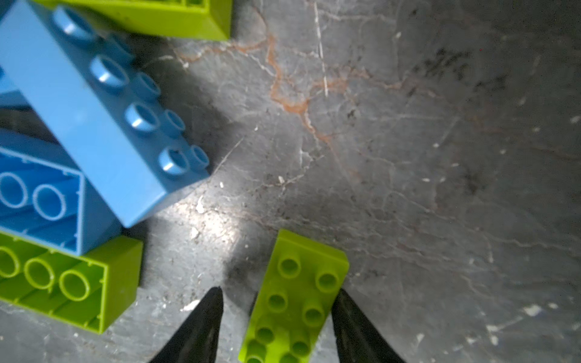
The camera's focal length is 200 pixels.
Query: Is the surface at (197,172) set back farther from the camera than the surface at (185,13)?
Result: Yes
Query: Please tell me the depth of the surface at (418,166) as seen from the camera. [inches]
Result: 3.3
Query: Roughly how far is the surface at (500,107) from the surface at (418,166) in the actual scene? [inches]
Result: 1.3
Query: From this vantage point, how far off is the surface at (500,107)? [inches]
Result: 3.0
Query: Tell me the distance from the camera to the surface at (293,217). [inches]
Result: 3.6
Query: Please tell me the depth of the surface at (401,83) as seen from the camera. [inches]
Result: 3.1
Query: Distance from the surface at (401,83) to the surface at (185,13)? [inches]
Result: 3.1
